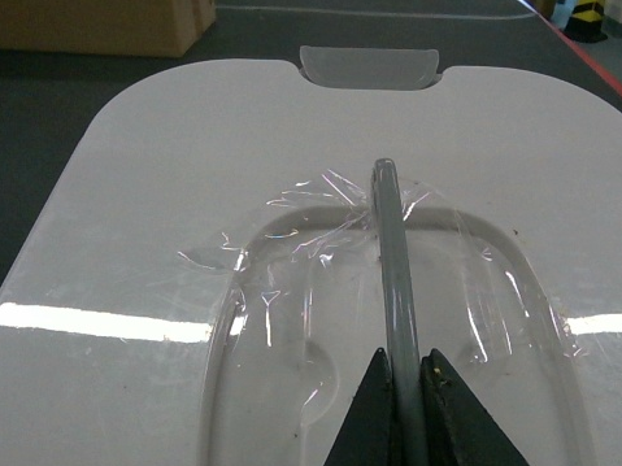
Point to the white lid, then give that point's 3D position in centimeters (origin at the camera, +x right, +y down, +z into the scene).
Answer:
[351,256], at (1.2, 0.7, 15.6)

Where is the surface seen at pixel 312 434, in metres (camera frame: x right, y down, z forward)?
(0.000, 0.048, 0.122)

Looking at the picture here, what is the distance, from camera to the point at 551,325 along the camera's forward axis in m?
0.138

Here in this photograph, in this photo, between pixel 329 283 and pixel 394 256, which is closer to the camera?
pixel 394 256

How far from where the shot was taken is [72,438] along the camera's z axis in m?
0.123

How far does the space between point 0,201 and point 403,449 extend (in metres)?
0.640

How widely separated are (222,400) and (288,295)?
0.034 metres

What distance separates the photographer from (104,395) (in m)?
0.129

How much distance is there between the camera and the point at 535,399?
4.87 inches

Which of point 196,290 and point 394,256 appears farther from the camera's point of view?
point 196,290

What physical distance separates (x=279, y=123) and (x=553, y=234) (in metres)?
0.107

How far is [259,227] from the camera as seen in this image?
16.5cm

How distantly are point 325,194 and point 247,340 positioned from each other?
59mm

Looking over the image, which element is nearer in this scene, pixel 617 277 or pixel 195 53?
pixel 617 277

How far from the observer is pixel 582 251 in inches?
6.17

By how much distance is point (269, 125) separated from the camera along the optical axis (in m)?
0.204

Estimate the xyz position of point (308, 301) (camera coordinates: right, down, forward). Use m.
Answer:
(-0.001, 0.019, 0.146)

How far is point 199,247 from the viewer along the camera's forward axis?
0.161 m
